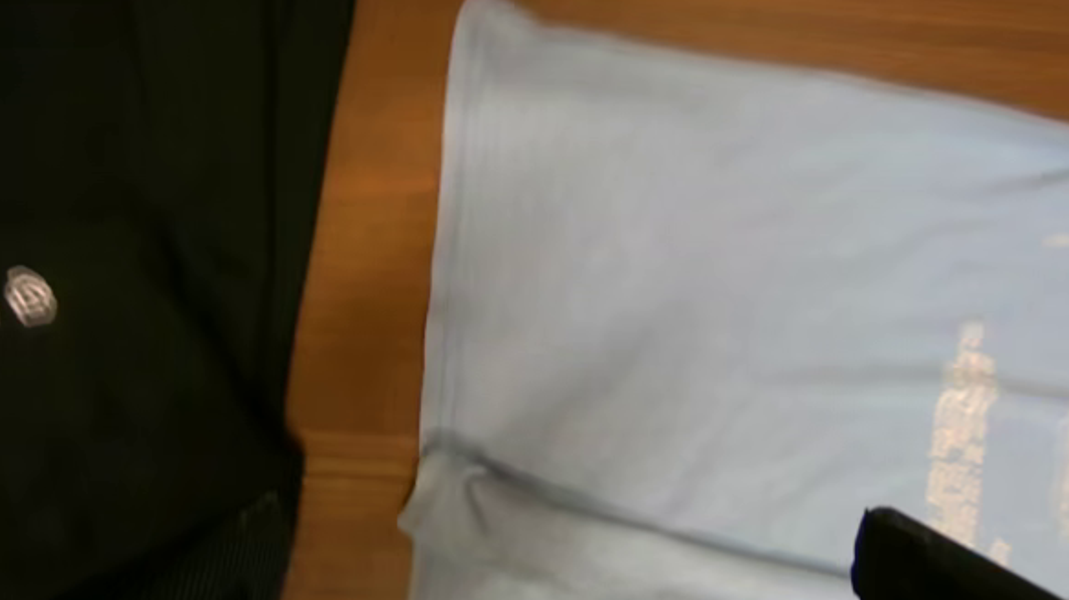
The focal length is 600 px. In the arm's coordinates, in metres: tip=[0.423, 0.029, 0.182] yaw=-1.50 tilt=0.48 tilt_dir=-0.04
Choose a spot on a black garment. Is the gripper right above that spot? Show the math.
Black garment: at (163, 85)
Going straight down, the gripper lands at: (549, 400)
Gap right in the image ≈ -0.170 m
Gap up in the image ≈ 0.138 m
Image right, in the arm's axes = (cos(yaw), sin(yaw)) = (cos(-1.50), sin(-1.50)) = (0.071, -0.997)
Image up, in the arm's axes = (-sin(yaw), cos(yaw)) = (0.997, 0.071)
Move = gap right × image right + gap up × image up = -0.170 × (0.071, -0.997) + 0.138 × (0.997, 0.071) = (0.126, 0.179) m
New position = tip + move = (0.423, 0.029) + (0.126, 0.179) = (0.549, 0.208) m
Distance to move = √(0.126² + 0.179²) = 0.219 m
Lined up (within 0.02 m)? 0.219 ≥ 0.02, so no
